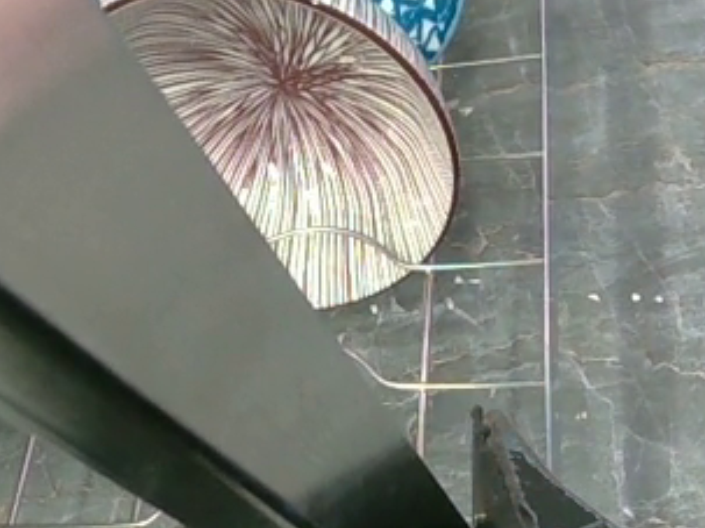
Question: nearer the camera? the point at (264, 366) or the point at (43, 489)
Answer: point at (264, 366)

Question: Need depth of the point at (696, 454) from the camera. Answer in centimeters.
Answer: 26.3

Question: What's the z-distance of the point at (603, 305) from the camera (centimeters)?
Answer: 29.6

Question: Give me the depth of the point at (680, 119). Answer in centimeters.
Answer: 32.4

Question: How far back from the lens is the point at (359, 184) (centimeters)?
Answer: 29.8

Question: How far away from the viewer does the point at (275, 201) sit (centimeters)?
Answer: 30.5

